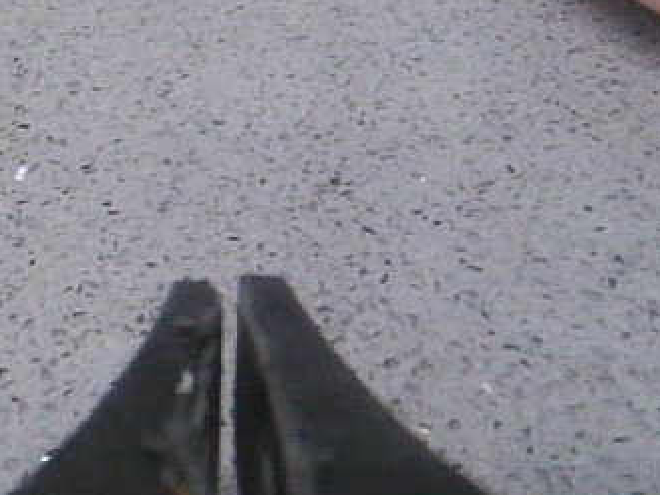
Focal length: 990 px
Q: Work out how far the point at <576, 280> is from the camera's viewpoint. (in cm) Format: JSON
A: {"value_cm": 19.9}
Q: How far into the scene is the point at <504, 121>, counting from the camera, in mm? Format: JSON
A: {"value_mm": 238}
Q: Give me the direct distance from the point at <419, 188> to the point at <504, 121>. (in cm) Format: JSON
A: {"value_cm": 3.4}
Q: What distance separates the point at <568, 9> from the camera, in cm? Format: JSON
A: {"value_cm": 28.1}
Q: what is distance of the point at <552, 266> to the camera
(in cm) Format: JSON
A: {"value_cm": 20.2}
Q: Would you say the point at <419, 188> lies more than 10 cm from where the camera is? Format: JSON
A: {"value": true}
